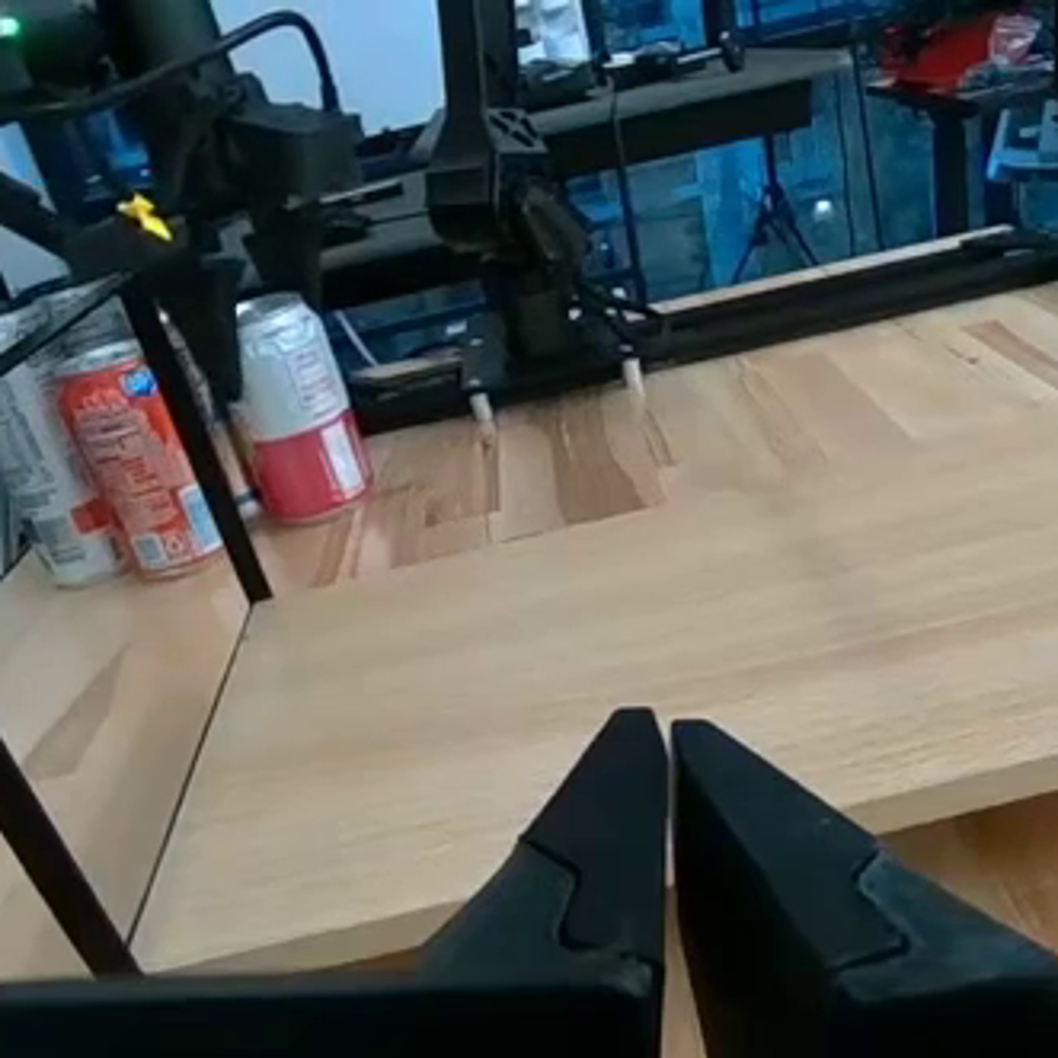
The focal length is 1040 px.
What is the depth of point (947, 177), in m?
2.644
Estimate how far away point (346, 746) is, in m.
0.322
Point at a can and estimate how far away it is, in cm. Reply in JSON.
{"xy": [308, 458], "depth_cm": 60.4}
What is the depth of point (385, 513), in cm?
60.5
